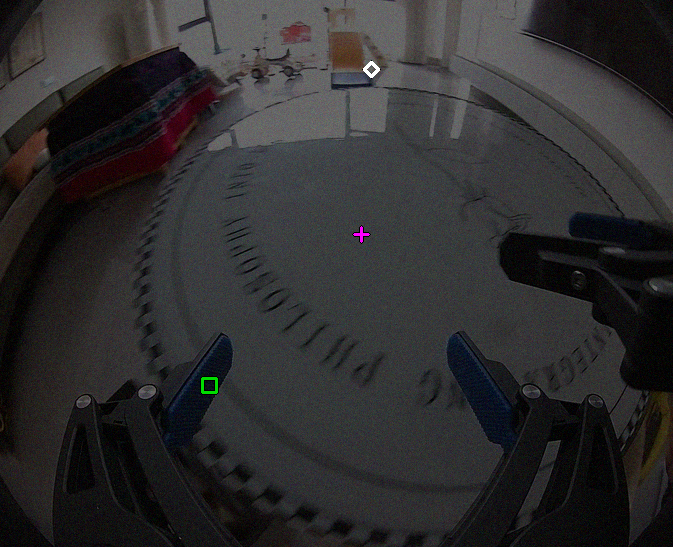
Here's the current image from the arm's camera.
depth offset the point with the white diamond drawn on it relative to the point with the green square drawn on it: 217 cm
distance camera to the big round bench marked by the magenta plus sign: 23 cm
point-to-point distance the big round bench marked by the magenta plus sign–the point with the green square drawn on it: 18 cm
